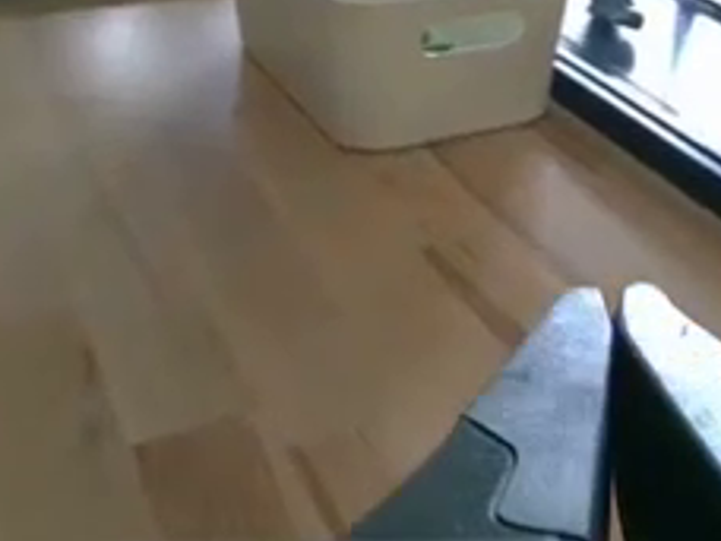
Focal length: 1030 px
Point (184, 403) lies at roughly 36.2 cm from the camera.
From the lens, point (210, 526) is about 31.7 cm away.
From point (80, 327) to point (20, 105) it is 20.7 cm.
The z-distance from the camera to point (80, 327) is 39.8 cm.
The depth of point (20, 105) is 55.9 cm.
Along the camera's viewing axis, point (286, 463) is 33.6 cm out.
